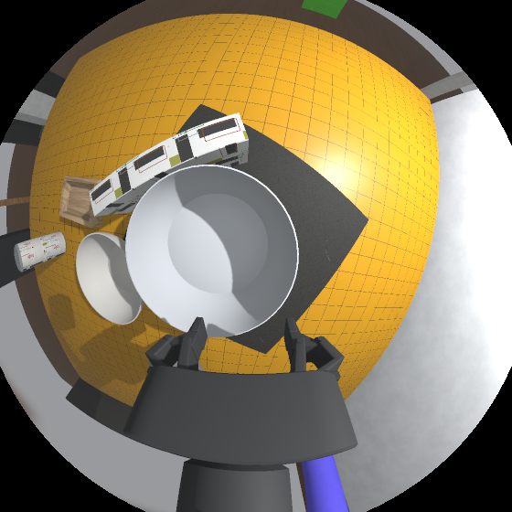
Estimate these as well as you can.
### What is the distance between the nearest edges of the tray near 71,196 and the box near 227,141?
4.8 cm.

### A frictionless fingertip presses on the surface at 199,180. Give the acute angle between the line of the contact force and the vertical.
75°.

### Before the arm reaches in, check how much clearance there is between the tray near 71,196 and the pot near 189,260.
12.9 cm.

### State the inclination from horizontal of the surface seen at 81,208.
0°.

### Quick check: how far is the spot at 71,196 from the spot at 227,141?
33.9 cm.

